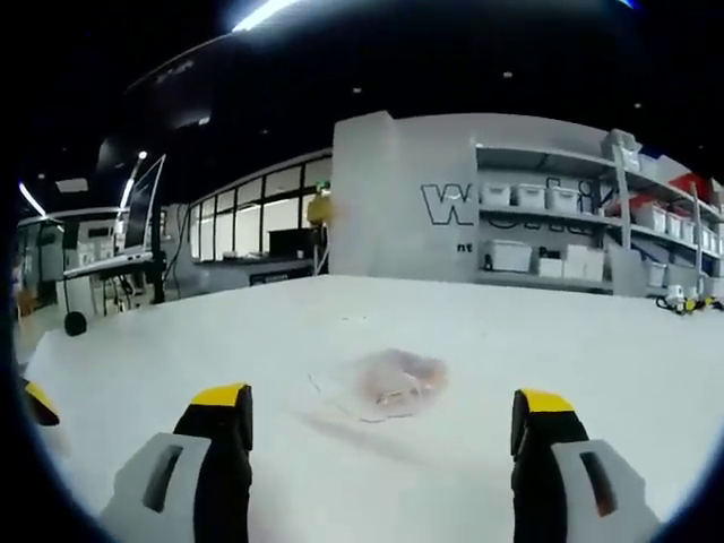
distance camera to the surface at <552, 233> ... 6.8 ft
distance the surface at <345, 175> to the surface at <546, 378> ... 9.7 ft
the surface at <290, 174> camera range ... 12.5 ft
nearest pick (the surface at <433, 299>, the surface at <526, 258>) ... the surface at <433, 299>
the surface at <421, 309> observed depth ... 1.7 ft
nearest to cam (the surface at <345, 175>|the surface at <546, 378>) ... the surface at <546, 378>
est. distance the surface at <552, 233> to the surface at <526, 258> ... 2.2 ft
